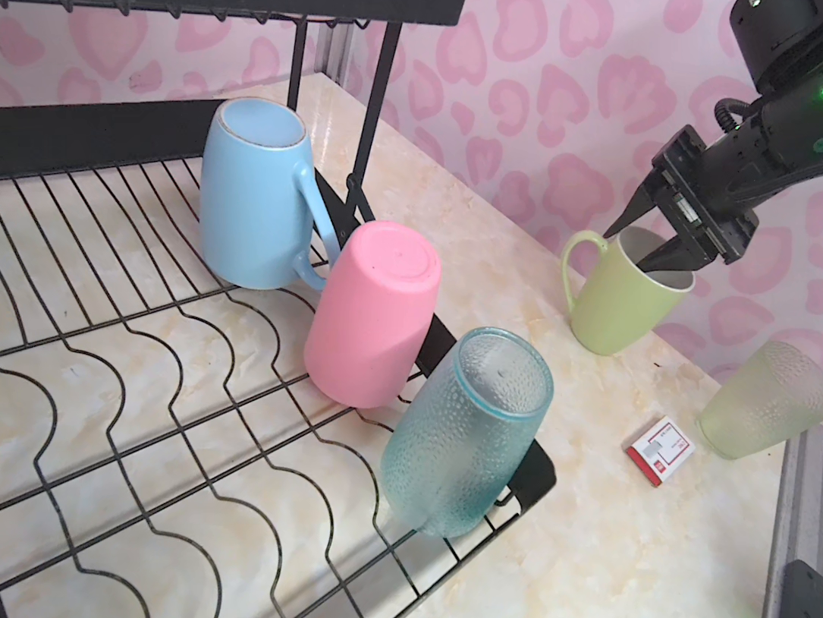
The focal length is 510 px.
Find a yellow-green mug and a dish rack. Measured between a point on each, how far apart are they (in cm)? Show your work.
Yellow-green mug: at (624, 301), depth ≈ 47.3 cm
Dish rack: at (154, 483), depth ≈ 29.2 cm
Offset in the image plane ≈ 35.7 cm
Depth offset = 47.3 − 29.2 = 18.1 cm
Straight-line distance = √(offset in the image plane² + depth offset²) = √(35.7² + 18.1²) = 40.0 cm
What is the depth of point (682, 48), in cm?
50.6
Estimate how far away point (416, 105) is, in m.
0.695
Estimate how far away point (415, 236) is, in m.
0.325
